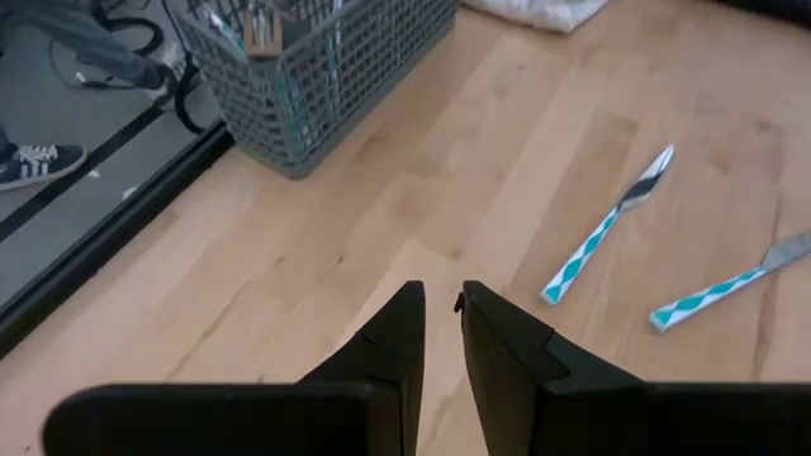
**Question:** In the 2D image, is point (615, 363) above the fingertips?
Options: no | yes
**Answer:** no

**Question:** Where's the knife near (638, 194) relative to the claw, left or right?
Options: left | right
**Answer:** right

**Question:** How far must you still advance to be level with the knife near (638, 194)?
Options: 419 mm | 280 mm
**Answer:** 280 mm

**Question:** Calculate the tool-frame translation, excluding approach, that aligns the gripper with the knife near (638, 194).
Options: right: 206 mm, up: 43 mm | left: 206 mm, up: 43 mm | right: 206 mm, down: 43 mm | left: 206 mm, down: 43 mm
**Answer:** right: 206 mm, down: 43 mm

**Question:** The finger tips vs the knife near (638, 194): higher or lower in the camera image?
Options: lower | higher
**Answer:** lower

